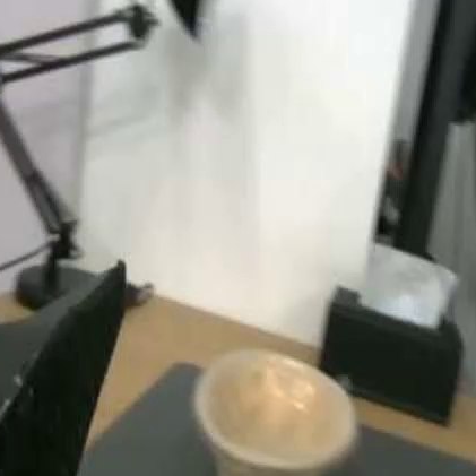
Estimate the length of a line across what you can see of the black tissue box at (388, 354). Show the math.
True size ≈ 19.1 cm
Edges: (324, 335), (458, 376)
Size in pixels = √((458 - 324)² + (376 - 335)²) = 140 px
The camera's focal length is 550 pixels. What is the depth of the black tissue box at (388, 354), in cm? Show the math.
Depth = focal length × true size / size in pixels = 550 × 19.1 / 140 = 75.0 cm
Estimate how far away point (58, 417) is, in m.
0.096
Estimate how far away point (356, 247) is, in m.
0.923
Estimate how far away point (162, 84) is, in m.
0.944
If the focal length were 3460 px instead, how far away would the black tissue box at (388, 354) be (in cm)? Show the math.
Depth = focal length × true size / size in pixels = 3460 × 19.1 / 140 = 472.0 cm
